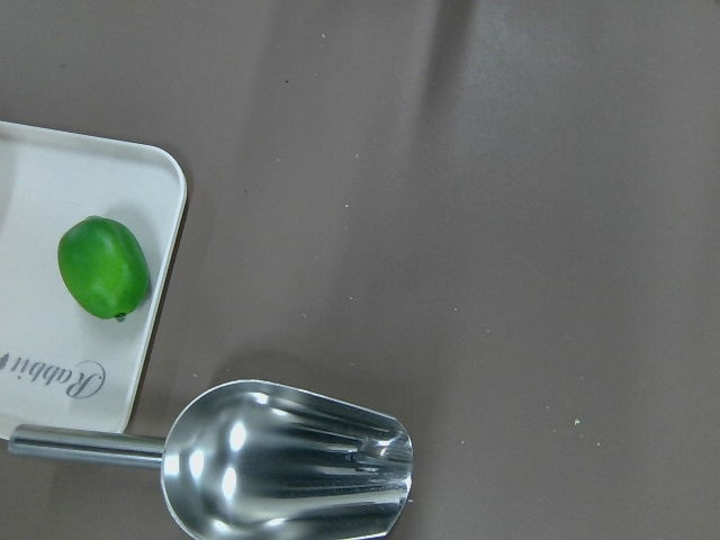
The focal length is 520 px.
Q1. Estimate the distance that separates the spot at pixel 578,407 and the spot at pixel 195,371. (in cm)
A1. 25cm

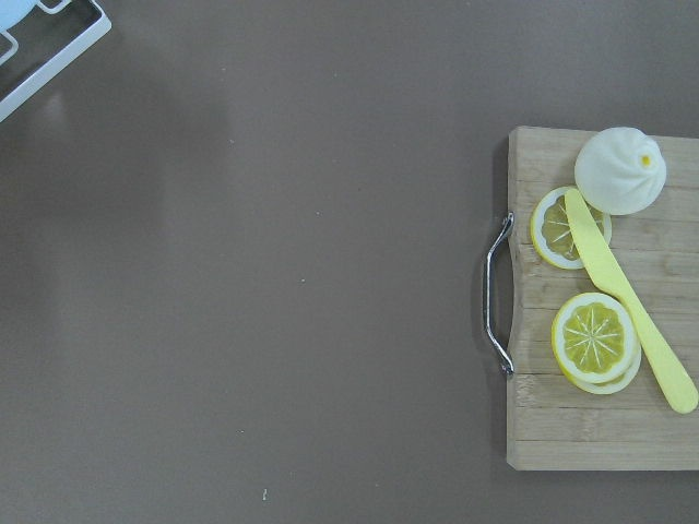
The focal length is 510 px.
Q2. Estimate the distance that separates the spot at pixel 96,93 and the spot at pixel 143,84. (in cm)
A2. 3cm

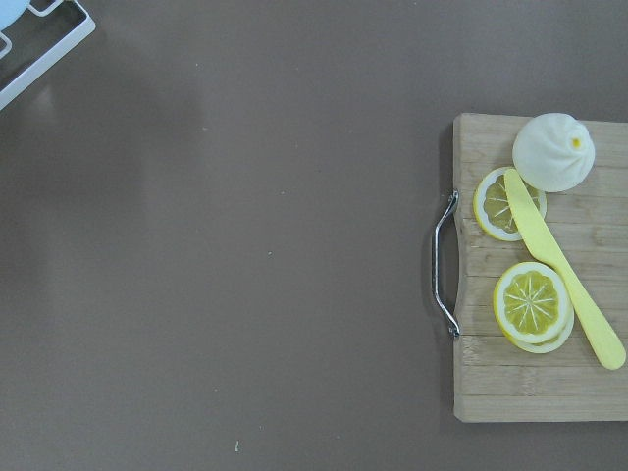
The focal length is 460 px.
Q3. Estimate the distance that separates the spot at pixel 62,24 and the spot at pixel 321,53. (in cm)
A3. 20cm

